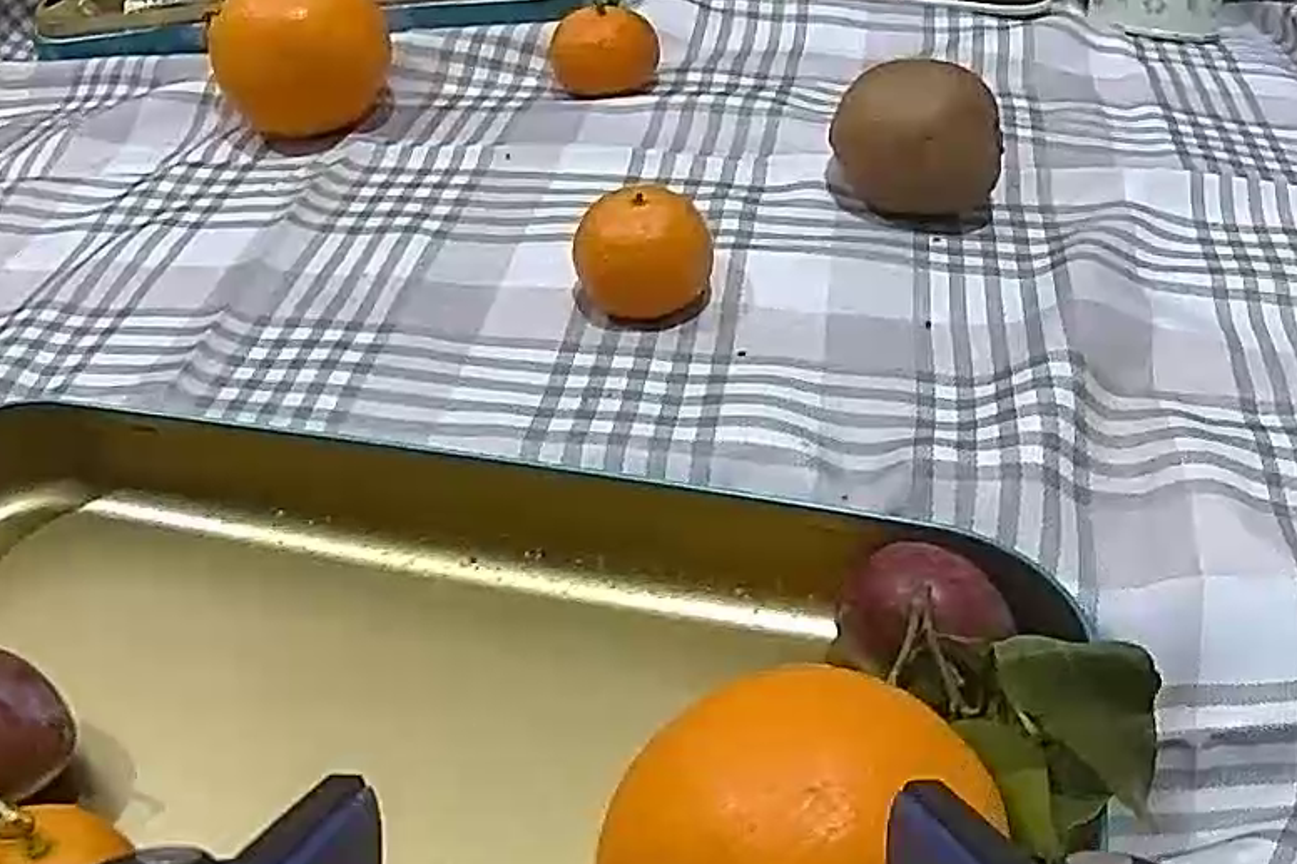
To get to the kiwi located at x=915, y=137, what vertical direction in the photo does the checked cloth located at x=1286, y=403 need to move in? Answer: up
To reach the large orange located at x=784, y=856, which way would the small mandarin located at x=42, y=853 need to slide across the image, right or left? Answer: right
The kiwi located at x=915, y=137 is the target. Which way does the small mandarin located at x=42, y=853 have to move in the image to reach it, right or left? Answer: right
Compared with 30 mm, is the kiwi located at x=915, y=137 wider? Answer: yep
relative to the large orange located at x=784, y=856, is the checked cloth located at x=1286, y=403 left or right in the picture? Answer: right
Keeping the small mandarin located at x=42, y=853 where it is, which way must the plum located at x=911, y=585 be moved to reach it, right or left? Answer: left
Say whether the plum located at x=911, y=585 appears up or down from the small mandarin located at x=42, y=853 in the image. Answer: up
Quick one: is the large orange located at x=784, y=856 farther from the lens than the kiwi located at x=915, y=137, or closer? Answer: closer
